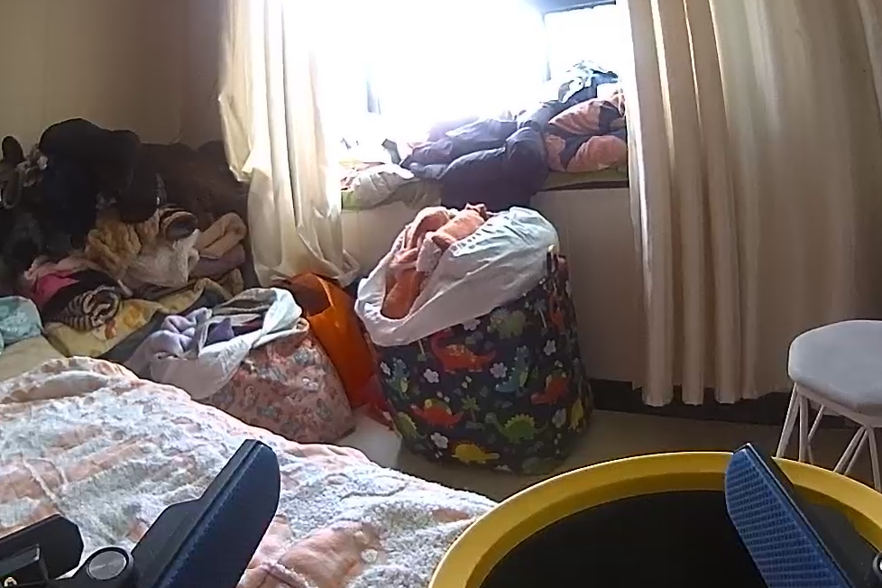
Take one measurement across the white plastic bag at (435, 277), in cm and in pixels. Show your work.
Physical size ≈ 49.9 cm
Opposite edges: (356, 308), (556, 231)
Size in the image = √((556 - 356)² + (308 - 231)²) = 214 px
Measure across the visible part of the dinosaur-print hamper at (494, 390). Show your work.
Physical size ≈ 51.0 cm
Opposite edges: (403, 440), (579, 345)
Size in the image = √((579 - 403)² + (440 - 345)²) = 200 px
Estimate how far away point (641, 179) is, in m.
1.22
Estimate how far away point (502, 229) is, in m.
1.25
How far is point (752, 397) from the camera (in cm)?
124.8
